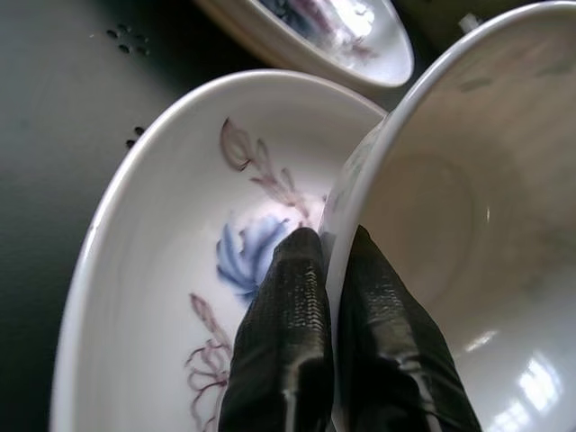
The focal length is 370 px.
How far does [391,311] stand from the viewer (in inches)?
2.40

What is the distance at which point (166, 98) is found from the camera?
151 millimetres

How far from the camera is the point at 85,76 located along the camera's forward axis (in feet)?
0.44

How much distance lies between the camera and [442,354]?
5.9 centimetres

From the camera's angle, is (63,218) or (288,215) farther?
(288,215)

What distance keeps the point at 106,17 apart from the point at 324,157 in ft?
0.36

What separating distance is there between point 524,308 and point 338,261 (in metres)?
0.11

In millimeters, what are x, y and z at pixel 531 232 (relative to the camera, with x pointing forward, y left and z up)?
(135, -91, -8)

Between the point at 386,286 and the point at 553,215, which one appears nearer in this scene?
the point at 386,286

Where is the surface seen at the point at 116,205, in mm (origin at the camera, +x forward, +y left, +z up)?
(107, 50, 2)

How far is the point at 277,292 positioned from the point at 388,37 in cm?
26.3

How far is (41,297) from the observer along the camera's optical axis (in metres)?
0.09

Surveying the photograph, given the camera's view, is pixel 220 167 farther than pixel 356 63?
No

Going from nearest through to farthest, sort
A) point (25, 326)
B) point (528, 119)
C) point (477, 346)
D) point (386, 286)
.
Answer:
point (386, 286)
point (25, 326)
point (528, 119)
point (477, 346)

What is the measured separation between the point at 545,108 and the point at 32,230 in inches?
5.87

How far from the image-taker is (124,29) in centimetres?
15.8

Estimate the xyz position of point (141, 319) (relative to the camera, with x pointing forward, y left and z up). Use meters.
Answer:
(0.101, 0.040, -0.030)

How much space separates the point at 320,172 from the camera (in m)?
0.16

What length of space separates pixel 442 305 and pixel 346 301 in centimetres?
8.3

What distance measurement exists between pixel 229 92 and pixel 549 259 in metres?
0.14

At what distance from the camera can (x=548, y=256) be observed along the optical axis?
137mm

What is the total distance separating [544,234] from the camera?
134mm

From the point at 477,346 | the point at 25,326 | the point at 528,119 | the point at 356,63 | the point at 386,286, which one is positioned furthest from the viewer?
the point at 356,63
